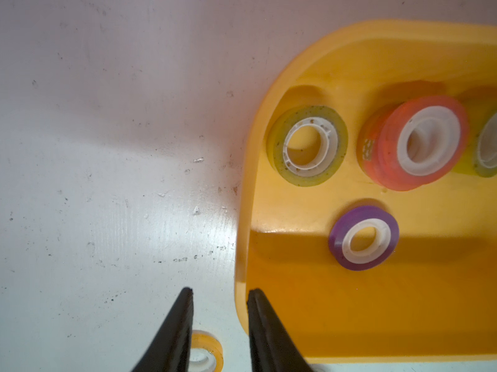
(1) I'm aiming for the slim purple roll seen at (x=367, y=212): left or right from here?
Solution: right
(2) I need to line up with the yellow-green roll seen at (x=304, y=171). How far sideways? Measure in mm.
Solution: 60 millimetres to the right
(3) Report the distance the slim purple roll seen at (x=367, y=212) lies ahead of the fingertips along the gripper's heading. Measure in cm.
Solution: roughly 7.3 centimetres
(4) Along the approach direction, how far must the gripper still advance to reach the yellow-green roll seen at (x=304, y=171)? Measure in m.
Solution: roughly 0.071 metres
